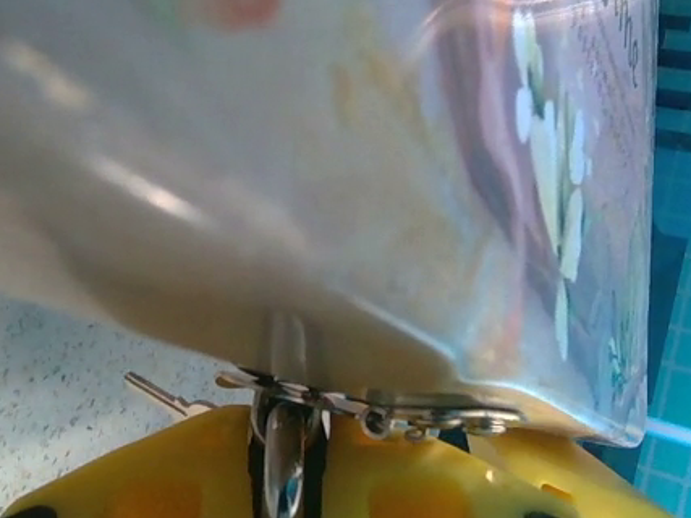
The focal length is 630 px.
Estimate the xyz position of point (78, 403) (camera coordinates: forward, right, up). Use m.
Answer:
(0.215, -0.093, -0.051)

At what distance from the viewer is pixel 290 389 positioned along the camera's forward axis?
76 millimetres

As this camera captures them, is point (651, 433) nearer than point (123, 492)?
No

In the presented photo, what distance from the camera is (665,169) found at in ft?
2.25

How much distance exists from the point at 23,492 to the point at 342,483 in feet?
0.56

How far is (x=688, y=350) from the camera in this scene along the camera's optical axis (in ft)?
2.22

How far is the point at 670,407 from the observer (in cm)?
67.8

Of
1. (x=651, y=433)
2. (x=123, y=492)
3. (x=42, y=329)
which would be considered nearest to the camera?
(x=123, y=492)

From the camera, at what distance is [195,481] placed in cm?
7.1

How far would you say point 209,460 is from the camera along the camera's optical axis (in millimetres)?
73

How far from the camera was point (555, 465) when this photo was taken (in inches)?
5.02

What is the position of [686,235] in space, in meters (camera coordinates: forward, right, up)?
(0.680, 0.347, 0.026)

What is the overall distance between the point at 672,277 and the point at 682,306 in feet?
0.10

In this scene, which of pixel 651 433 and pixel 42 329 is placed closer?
pixel 42 329

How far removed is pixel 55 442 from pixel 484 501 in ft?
0.60

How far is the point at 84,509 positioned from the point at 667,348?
713 mm

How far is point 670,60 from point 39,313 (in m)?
0.70

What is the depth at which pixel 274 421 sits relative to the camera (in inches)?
2.98

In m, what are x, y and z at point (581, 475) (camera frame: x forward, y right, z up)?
(0.128, 0.045, -0.041)

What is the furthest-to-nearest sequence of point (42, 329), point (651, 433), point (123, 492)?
point (651, 433) → point (42, 329) → point (123, 492)

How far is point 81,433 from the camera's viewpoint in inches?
8.74

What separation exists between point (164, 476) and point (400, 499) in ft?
0.09
